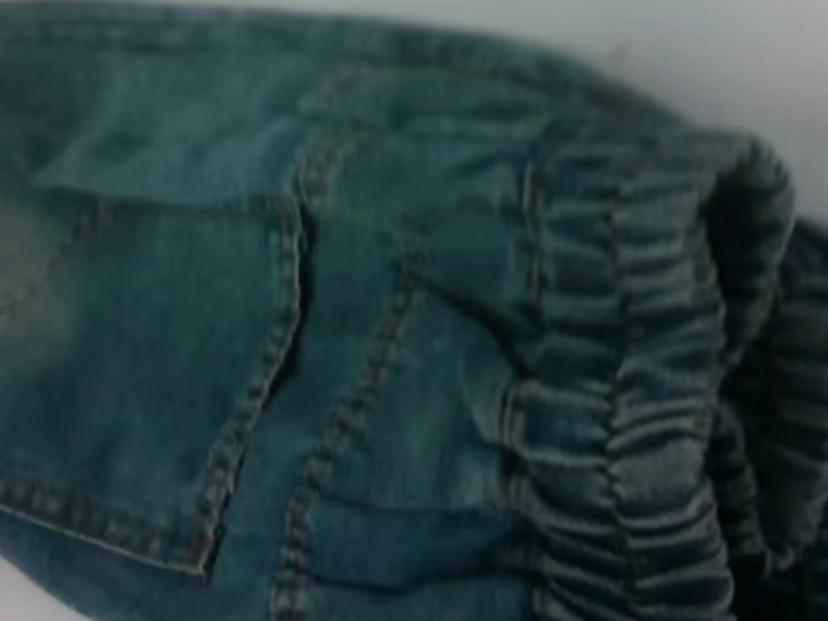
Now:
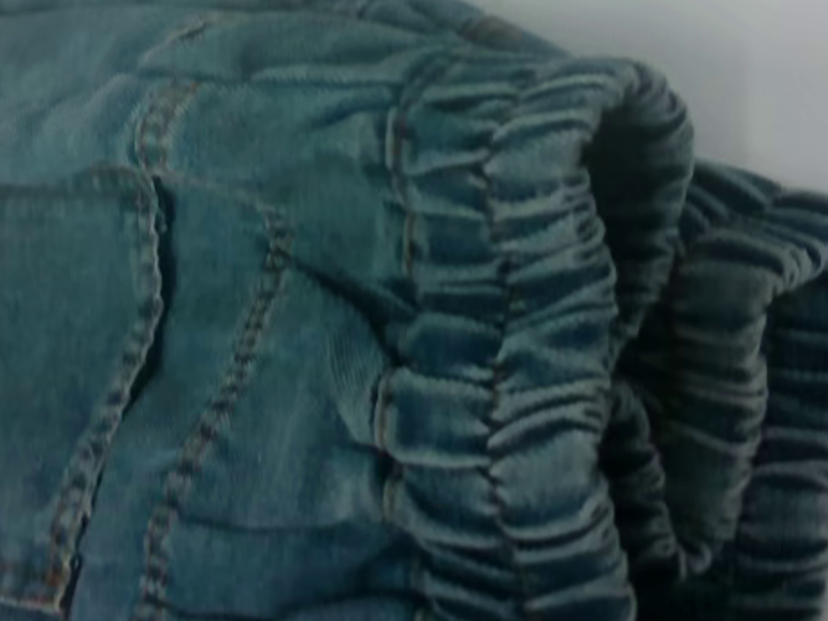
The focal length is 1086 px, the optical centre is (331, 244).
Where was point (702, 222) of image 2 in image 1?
[799, 269]
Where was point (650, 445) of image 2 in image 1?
[745, 458]
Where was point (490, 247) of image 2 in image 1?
[613, 282]
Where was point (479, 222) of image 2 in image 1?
[604, 261]
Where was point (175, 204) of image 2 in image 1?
[317, 228]
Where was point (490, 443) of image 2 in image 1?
[609, 446]
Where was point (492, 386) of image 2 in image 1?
[612, 398]
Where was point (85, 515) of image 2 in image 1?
[228, 492]
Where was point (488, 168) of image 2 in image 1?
[616, 217]
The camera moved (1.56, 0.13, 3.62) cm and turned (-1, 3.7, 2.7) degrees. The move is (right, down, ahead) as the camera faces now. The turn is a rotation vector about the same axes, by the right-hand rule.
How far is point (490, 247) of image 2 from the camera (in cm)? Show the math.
Same point in image 1: (613, 282)
Lens distortion: small
With the camera's turn undone = (613, 282) rotated by (1, -3.7, -2.7) degrees = (540, 251)
Parallax in x = 540 - 490 = 50 px
Pixels from centre = 540 - 331 = 209 px
Depth = (focal length * move right - pixels from centre * move ahead) / parallax = (1086 * 1.56 - 209 * 3.62) / 50 = (1694.16 - 756.58) / 50 = 937.58 / 50 = 18.8 cm
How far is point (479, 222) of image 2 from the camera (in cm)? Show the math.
Same point in image 1: (604, 261)
Lens distortion: small
With the camera's turn undone = (604, 261) rotated by (1, -3.7, -2.7) degrees = (531, 231)
Parallax in x = 531 - 479 = 52 px
Pixels from centre = 531 - 331 = 200 px
Depth = (focal length * move right - pixels from centre * move ahead) / parallax = (1086 * 1.56 - 200 * 3.62) / 52 = (1694.16 - 724) / 52 = 970.16 / 52 = 18.7 cm
